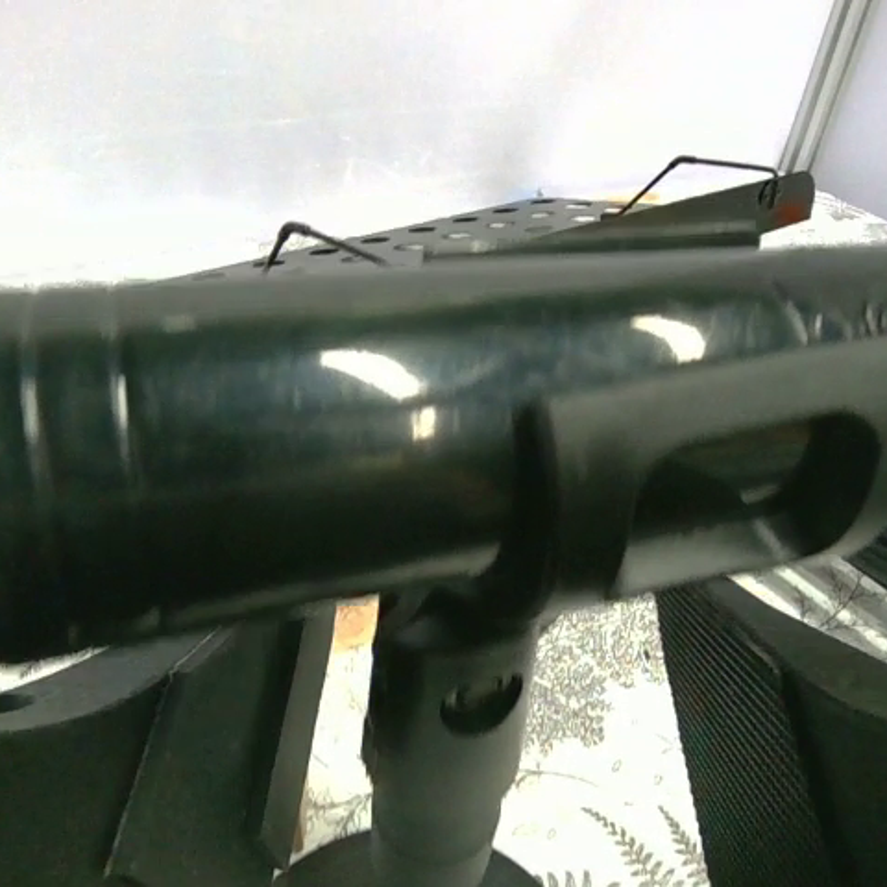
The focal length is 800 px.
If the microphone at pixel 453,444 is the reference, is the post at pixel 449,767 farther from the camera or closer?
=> farther
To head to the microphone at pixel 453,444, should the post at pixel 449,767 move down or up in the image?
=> up
